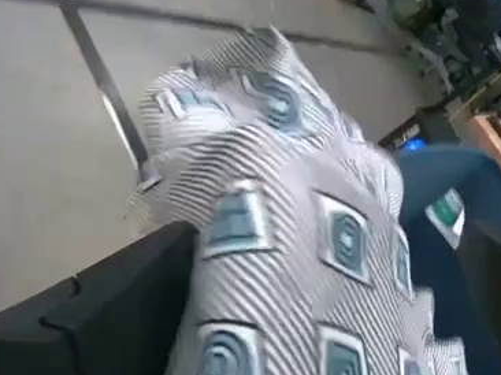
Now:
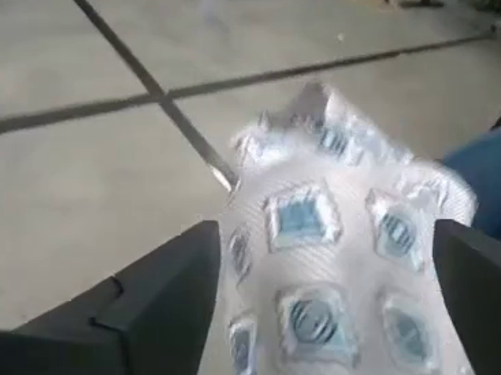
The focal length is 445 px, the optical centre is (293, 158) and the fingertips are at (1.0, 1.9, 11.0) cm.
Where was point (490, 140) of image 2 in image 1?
[416, 154]
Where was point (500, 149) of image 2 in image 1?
[422, 165]
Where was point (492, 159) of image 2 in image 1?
[415, 172]
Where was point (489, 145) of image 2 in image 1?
[414, 159]
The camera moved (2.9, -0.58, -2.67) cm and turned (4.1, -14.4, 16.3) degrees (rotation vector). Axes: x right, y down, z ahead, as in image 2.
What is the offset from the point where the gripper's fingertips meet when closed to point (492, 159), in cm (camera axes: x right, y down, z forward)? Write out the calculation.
Match in image 1: (415, 172)
Lens distortion: small
Corrected for the turn = (415, 172) rotated by (-4.1, 14.4, -16.3) degrees = (550, 151)
Disparity in x = 550 - 492 = 58 px
Pixels from centre = 550 - 293 = 257 px
Depth = (focal length * move right - pixels from centre * move ahead) / disparity = (445 * 2.9 - 257 * (-2.67)) / 58 = (1290.5 - (-686.19)) / 58 = 1976.69 / 58 = 34.1 cm
Right of the camera = (x - centre x) * depth / focal length = (492 - 293) * 34.1 / 445 = 15.2 cm
Down from the camera = (y - centre y) * depth / focal length = (159 - 158) * 34.1 / 445 = 0.1 cm
From the fingertips = (right, down, depth) - fingertips = (15.2, 0.1, 34.1) - (1.0, 1.9, 11.0) = (14.2, -1.8, 23.1) cm
Is that point where the fingertips would close? no
